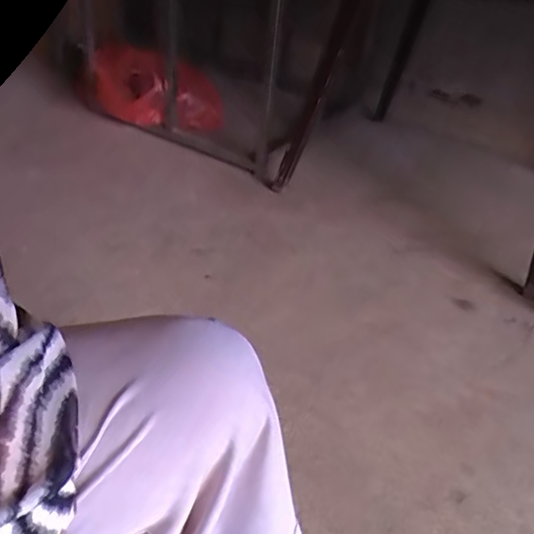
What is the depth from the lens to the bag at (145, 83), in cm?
149.4
